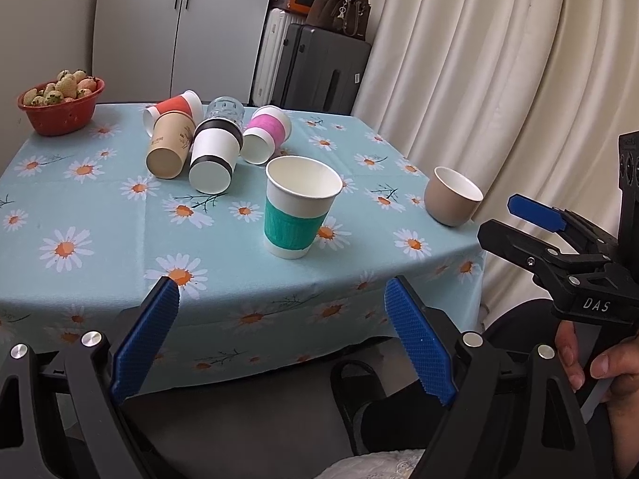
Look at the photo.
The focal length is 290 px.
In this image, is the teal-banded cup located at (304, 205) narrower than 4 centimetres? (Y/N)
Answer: N
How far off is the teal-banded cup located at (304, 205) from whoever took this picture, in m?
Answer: about 0.256 metres
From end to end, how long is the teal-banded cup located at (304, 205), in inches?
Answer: about 4.1 inches
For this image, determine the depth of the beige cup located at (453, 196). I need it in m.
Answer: about 0.389 metres
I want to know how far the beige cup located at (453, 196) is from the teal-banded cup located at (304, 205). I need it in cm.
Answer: about 27.4 centimetres
